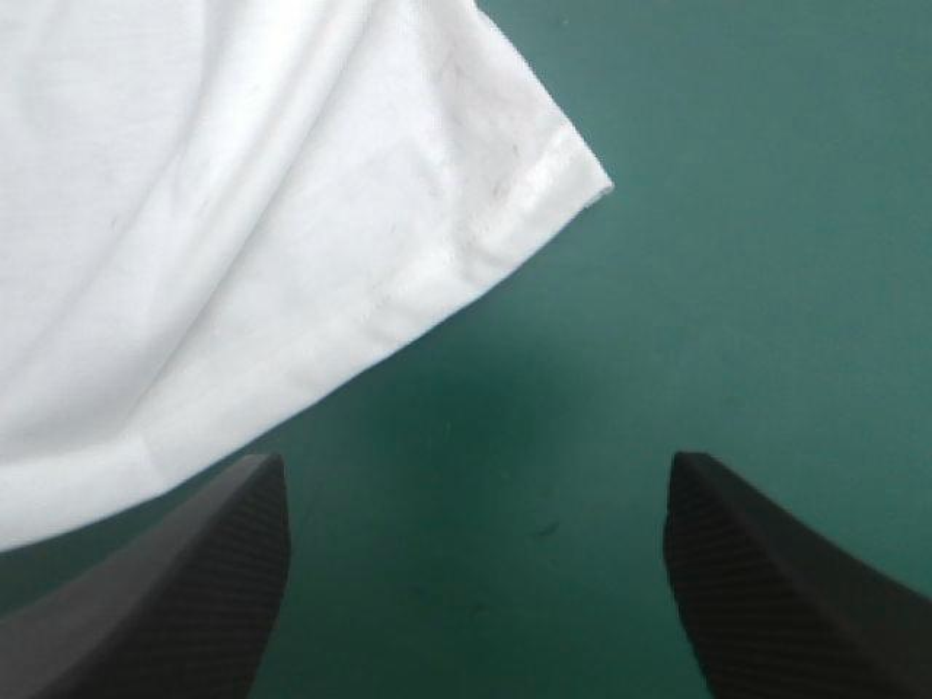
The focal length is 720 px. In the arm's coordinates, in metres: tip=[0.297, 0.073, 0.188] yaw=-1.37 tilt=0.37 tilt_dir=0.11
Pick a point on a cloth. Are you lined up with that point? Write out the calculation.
Cloth: at (257, 190)
Where the gripper would land: (456, 418)
Error right in the picture ≈ -0.060 m
Error up in the picture ≈ 0.069 m
Picture right, in the arm's axes = (cos(yaw), sin(yaw)) = (cos(-1.37), sin(-1.37)) = (0.199, -0.980)
Picture up, in the arm's axes = (-sin(yaw), cos(yaw)) = (0.980, 0.199)
Move = error right × picture right + error up × picture up = -0.060 × (0.199, -0.980) + 0.069 × (0.980, 0.199) = (0.056, 0.073) m
Target = tip + move = (0.297, 0.073) + (0.056, 0.073) = (0.353, 0.146) m
Distance to move = √(0.056² + 0.073²) = 0.092 m
Lined up (within 0.02 m)? 0.092 ≥ 0.02, so no
